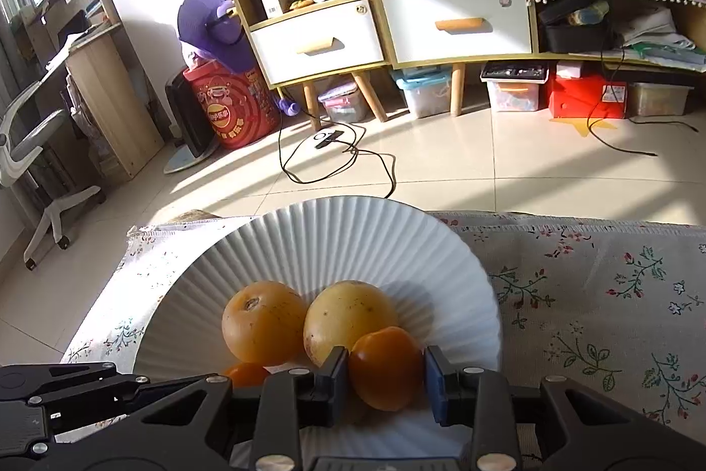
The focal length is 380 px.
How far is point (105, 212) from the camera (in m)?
1.268
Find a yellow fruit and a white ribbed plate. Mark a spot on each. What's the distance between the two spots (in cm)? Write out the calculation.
Yellow fruit: at (350, 308), depth ≈ 17.6 cm
White ribbed plate: at (313, 245), depth ≈ 24.1 cm
Gap across the image ≈ 4.5 cm
Depth gap = 24.1 − 17.6 = 6.5 cm
Straight-line distance = √(gap across the image² + depth gap²) = √(4.5² + 6.5²) = 7.9 cm
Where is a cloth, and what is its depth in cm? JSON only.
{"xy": [669, 320], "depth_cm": 17.0}
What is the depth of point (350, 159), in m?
0.970
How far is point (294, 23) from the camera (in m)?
0.835
